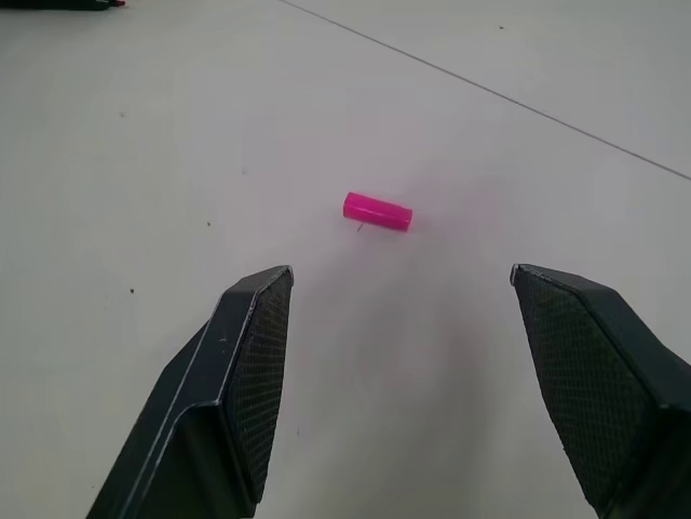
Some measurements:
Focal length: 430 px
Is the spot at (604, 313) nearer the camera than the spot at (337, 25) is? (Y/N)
Y
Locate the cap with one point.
(378, 212)
